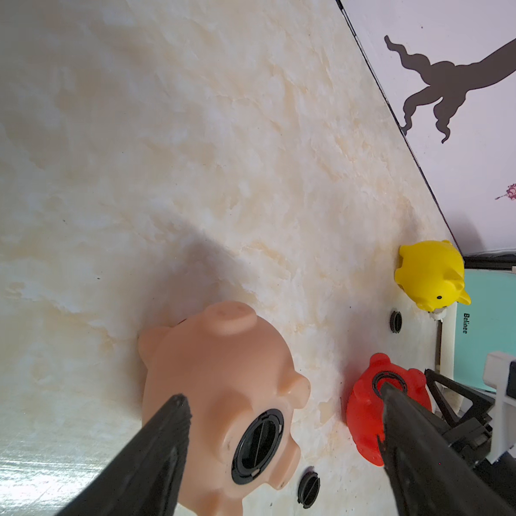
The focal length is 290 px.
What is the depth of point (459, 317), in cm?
67.9
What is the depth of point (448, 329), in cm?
68.3
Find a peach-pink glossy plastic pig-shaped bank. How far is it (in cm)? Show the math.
Position in the image: (221, 359)
Edge pixels: (188, 318), (262, 482)
Span in pixels = sqrt((262 - 188)^2 + (482 - 318)^2) = 180 px
Actual span ≈ 11.2 cm
Distance = focal length * actual span / span in pixels = 290 * 11.2 / 180 = 18.0 cm
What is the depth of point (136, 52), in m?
0.22
